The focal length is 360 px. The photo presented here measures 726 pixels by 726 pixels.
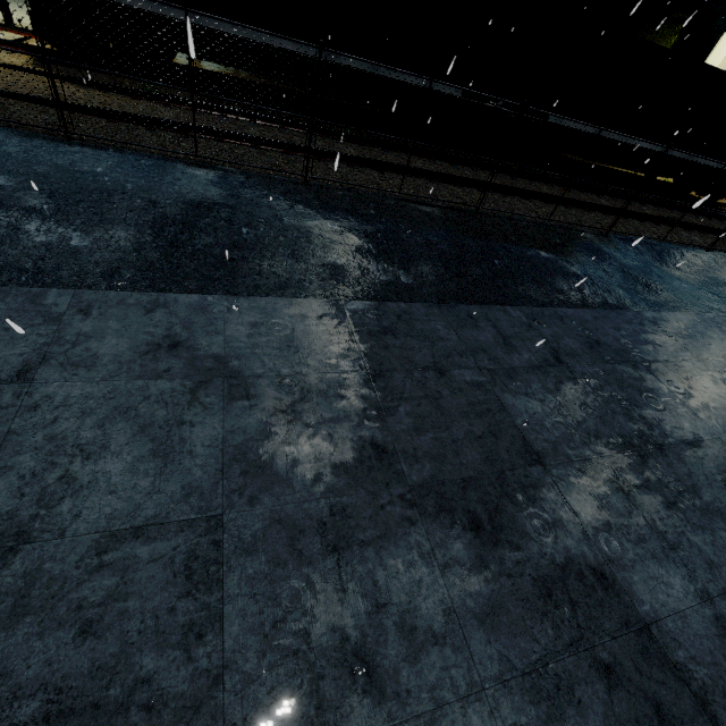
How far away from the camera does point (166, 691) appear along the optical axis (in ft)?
5.84

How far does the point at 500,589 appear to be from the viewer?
8.16ft

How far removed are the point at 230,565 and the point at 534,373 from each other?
3749 millimetres

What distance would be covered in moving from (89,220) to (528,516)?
6.39m

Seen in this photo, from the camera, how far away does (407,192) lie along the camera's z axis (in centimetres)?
842

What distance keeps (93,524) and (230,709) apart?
1.30m

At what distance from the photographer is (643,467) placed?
3639 mm

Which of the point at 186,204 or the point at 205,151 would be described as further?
the point at 205,151

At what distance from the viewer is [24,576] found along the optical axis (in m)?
1.97

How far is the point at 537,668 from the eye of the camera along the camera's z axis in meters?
2.20

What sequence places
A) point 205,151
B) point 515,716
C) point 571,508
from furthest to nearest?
point 205,151, point 571,508, point 515,716

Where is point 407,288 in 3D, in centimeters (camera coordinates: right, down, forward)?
(74, -123, 601)

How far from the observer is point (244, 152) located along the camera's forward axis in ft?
22.9

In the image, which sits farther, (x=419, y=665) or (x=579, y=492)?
(x=579, y=492)

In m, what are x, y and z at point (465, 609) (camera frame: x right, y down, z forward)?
(0.66, 1.59, 2.35)

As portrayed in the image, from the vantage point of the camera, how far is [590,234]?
9.77 m

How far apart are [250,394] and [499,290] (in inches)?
206

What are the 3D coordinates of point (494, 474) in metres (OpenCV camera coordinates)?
(1.14, 0.97, 3.16)

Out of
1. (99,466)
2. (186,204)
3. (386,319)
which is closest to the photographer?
(99,466)

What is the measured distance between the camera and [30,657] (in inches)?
69.2

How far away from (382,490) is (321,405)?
92 cm

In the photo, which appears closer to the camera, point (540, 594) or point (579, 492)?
point (540, 594)

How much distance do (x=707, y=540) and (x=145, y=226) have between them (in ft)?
24.3
